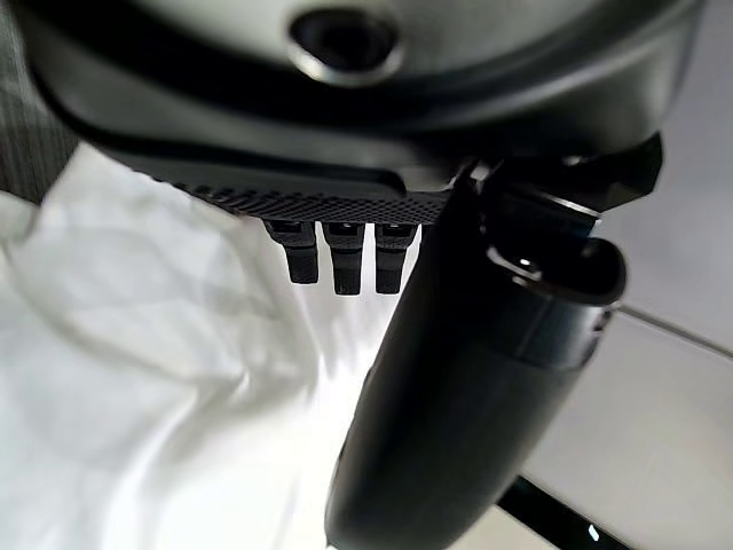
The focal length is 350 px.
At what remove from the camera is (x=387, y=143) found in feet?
0.19

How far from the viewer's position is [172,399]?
216mm

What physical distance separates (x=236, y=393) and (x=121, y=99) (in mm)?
219

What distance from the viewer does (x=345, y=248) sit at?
167mm

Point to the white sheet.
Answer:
(138, 378)

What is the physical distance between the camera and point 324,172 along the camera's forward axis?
6.4 centimetres

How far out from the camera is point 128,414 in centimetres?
19.9

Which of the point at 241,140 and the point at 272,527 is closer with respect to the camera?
the point at 241,140

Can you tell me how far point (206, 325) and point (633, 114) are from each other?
270 millimetres

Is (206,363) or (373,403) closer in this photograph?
(373,403)

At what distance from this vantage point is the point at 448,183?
0.224 ft

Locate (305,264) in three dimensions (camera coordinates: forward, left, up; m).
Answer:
(0.178, 0.040, 0.012)

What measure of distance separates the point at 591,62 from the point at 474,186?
0.02 metres

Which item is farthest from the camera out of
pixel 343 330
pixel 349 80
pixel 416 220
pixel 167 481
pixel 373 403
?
pixel 343 330

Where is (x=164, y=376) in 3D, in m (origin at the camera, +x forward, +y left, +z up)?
(0.220, 0.138, -0.055)

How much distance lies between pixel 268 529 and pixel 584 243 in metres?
0.29

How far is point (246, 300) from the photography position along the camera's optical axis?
29.4 cm

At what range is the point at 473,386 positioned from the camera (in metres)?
0.06
